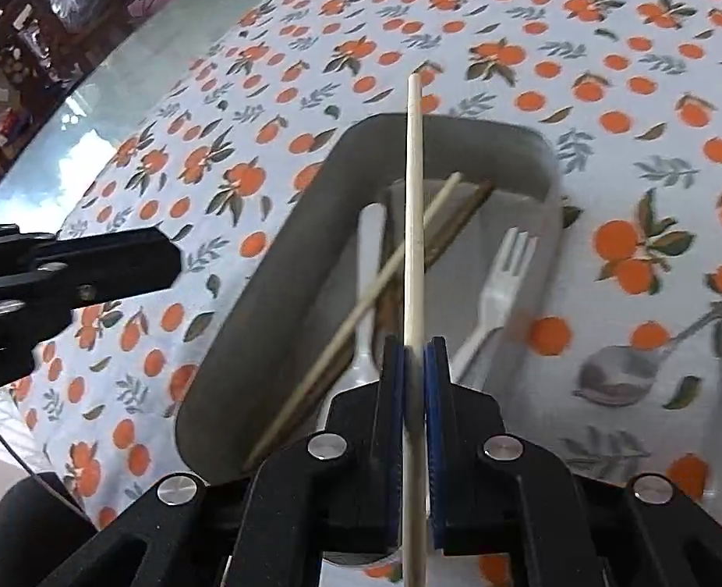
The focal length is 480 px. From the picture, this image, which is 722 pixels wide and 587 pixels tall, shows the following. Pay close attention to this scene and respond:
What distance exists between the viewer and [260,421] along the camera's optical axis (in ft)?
0.815

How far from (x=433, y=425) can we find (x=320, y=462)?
0.079 feet

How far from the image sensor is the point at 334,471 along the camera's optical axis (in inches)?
3.11

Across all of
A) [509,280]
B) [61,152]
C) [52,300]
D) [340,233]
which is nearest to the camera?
[52,300]

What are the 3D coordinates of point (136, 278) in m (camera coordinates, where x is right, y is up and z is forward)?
(-0.076, 0.003, 0.150)

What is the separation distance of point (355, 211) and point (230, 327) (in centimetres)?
10.8

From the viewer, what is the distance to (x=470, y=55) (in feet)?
1.117

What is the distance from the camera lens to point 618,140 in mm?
252

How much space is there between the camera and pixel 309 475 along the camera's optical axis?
3.01 inches

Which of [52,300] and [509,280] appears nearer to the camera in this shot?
[52,300]

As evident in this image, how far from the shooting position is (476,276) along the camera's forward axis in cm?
24.4

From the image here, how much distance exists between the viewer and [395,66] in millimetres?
365

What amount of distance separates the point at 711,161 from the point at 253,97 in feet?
1.265

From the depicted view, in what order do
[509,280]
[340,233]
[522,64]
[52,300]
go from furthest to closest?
[522,64], [340,233], [509,280], [52,300]

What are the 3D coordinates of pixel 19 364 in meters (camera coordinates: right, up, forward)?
(-0.090, -0.021, 0.102)

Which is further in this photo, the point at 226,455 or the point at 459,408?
the point at 226,455

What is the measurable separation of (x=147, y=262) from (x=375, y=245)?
0.433 feet

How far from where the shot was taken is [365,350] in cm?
23.9

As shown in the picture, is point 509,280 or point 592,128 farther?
point 592,128

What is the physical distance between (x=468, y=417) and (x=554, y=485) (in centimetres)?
2.6

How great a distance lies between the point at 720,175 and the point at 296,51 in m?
0.399

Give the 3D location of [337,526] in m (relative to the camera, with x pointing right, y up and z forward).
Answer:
(-0.005, -0.038, 0.071)

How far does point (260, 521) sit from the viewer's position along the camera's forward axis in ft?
0.218
